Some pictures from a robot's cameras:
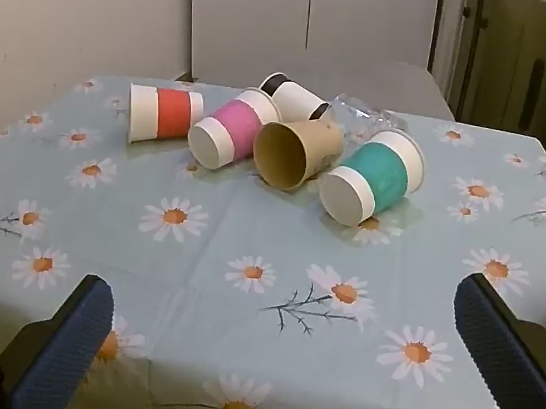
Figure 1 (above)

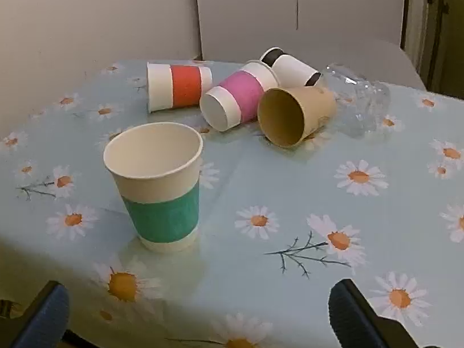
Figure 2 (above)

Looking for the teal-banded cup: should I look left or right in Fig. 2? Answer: Left
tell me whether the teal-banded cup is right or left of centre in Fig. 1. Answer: Right
